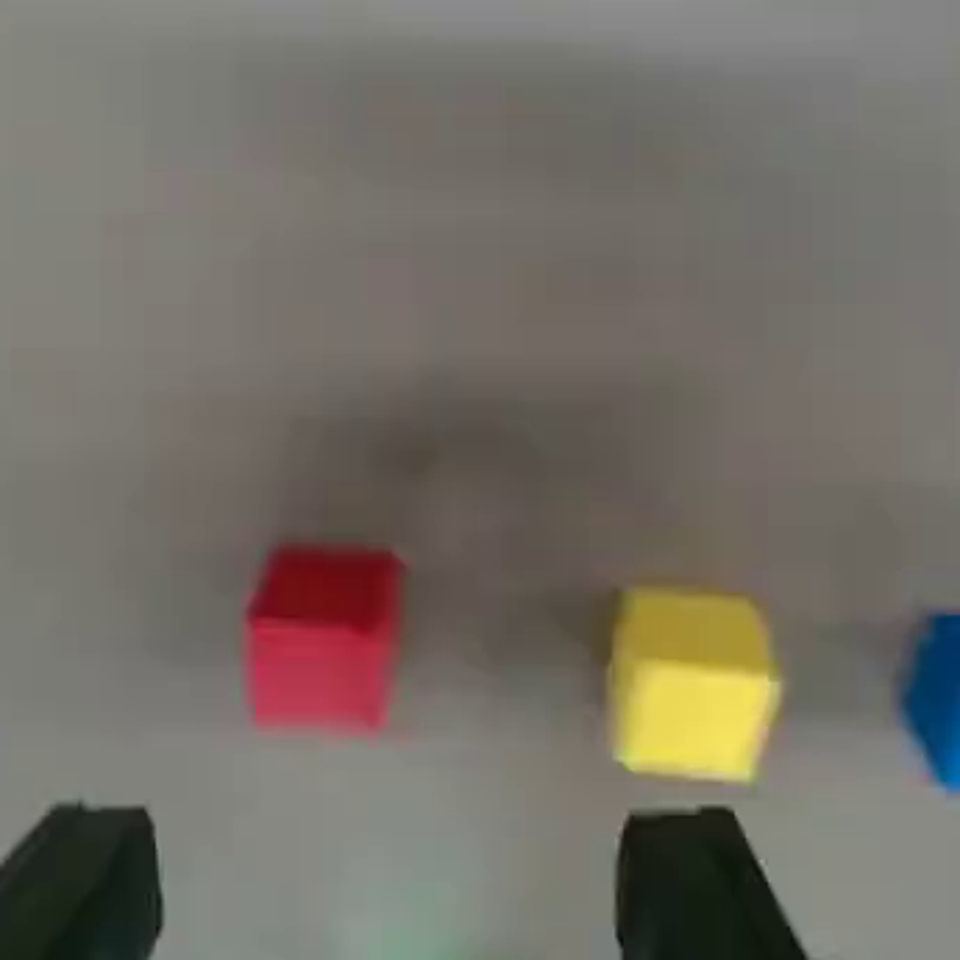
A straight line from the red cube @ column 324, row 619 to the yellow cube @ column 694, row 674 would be 13.0 centimeters long.
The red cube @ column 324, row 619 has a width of 5.0 centimeters.
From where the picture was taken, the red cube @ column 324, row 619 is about 37.3 centimeters away.
